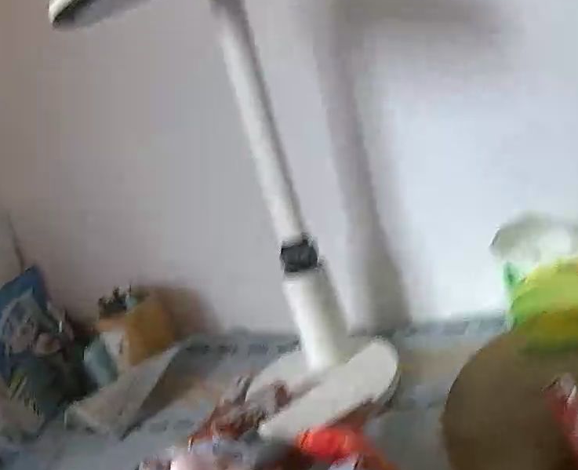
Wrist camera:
What depth does the camera see the spot at [18, 354] at, in m? Digits only.
0.60
How far off is the spot at [335, 147] from whoever took this picture, in m? Digits only.
0.46
How far from the camera would you say the spot at [364, 87] is, in m? Digits only.
0.43
Please estimate how far the spot at [454, 210] lies from the spot at [364, 87]. Measure in m. Digits only.
0.14
the camera and the spot at [577, 76] less than 0.6 meters apart? Reply YES or NO.
YES
From the camera, how far is the spot at [89, 229], in m? Digits only.
0.61
Tell me how far into the scene the spot at [263, 423] sits, measured from the camera. Measure in m. Digits only.
0.40
Roughly how far is the spot at [89, 229] from the spot at [335, 147] in the actual scene, in m? Digits only.
0.35
